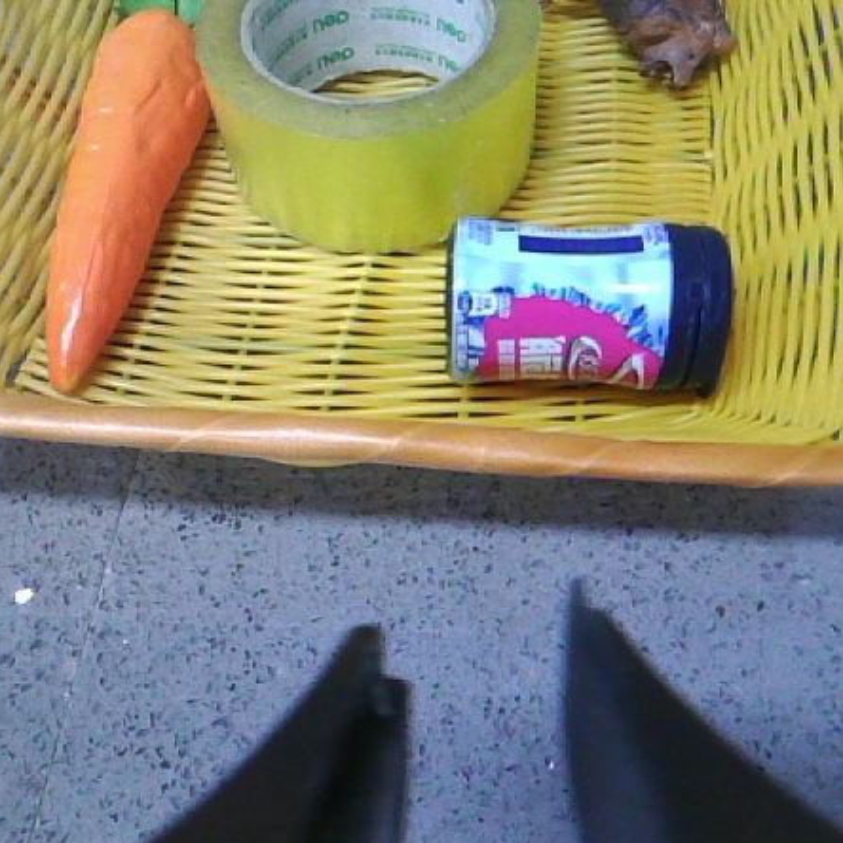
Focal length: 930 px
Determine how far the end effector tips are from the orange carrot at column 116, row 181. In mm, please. 240 millimeters
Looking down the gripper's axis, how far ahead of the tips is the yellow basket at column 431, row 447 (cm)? 10 centimeters
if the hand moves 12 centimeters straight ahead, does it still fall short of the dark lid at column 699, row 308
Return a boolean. True
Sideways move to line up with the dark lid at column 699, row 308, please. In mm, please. Right by 60 millimeters
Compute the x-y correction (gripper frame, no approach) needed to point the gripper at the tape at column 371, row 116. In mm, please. Left by 32 millimeters and up by 61 millimeters
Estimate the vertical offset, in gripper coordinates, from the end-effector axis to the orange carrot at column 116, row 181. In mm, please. Up by 41 millimeters
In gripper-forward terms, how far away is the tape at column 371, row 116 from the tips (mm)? 197 millimeters
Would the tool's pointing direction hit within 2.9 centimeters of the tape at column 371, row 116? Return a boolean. False
